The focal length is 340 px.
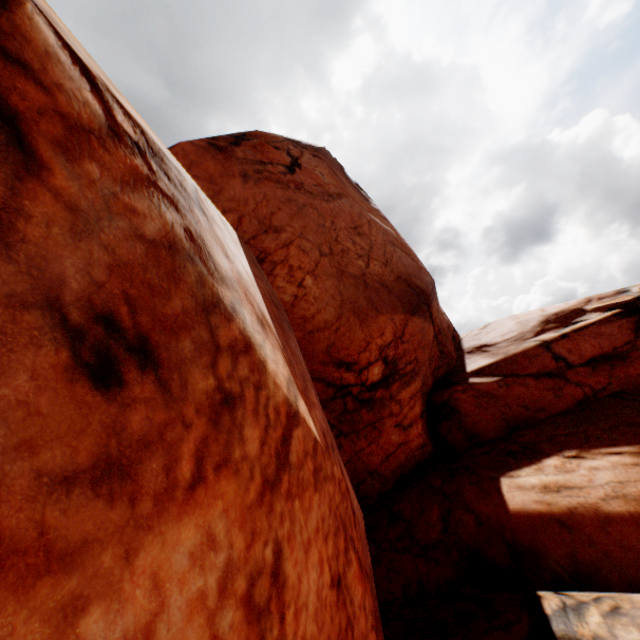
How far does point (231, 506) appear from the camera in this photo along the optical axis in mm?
1903

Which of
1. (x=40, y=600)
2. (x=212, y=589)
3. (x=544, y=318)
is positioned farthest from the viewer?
(x=544, y=318)

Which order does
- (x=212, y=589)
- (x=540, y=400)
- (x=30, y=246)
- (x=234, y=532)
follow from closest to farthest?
(x=30, y=246)
(x=212, y=589)
(x=234, y=532)
(x=540, y=400)

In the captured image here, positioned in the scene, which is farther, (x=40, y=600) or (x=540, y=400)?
(x=540, y=400)

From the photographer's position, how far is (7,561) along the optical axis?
972 mm

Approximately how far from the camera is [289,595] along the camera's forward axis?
225cm

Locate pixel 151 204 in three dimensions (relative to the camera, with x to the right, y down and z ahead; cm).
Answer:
(-90, -62, 182)

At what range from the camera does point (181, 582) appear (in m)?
1.49

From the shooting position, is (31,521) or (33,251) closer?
(31,521)

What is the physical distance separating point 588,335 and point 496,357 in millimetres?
2813

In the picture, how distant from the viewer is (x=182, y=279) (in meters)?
1.92

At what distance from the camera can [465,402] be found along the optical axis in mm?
10044

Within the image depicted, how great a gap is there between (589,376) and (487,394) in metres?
3.06

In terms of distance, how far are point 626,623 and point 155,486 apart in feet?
21.4

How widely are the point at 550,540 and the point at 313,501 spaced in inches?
243

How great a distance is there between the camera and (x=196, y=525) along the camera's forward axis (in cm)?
164

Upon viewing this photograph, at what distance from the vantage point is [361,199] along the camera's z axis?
12.7 meters

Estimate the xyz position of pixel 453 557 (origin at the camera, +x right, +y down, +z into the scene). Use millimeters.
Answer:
(2636, 4664, 6712)

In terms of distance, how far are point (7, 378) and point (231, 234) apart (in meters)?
3.14

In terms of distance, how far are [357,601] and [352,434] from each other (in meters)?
5.74

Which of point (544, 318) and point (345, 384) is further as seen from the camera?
point (544, 318)

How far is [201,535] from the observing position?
5.41 feet

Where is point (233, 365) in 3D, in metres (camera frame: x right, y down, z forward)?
(-0.56, 0.30, 2.21)
